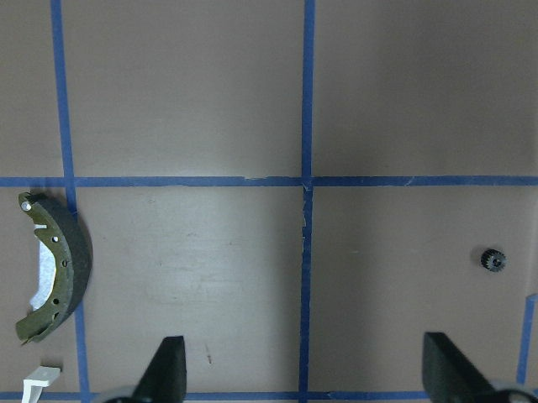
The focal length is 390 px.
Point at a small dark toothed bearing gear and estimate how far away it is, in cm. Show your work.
Pixel: (493, 259)
Endpoints: (482, 254), (505, 266)
Apparent size = sqrt((505 - 482)^2 + (266 - 254)^2) = 26 px
Physical size: about 2.6 cm
Depth = focal length * physical size / apparent size = 390 * 2.6 / 26 = 39.0 cm
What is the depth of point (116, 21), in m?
0.365
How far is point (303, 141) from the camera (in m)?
0.385
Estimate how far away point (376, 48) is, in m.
0.371
